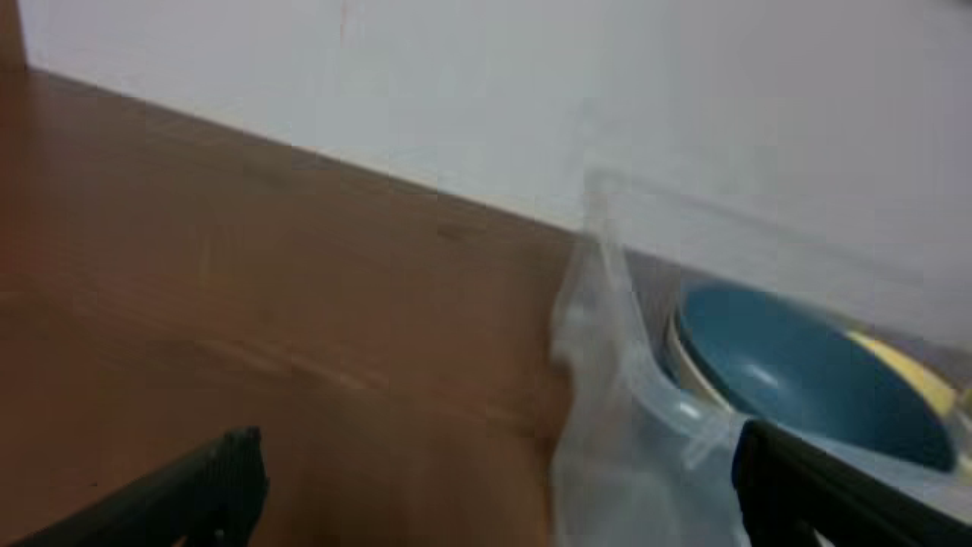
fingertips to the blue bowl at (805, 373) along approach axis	23 centimeters
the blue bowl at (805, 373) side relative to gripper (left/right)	right
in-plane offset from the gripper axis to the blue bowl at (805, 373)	right: 24 centimeters; down: 15 centimeters
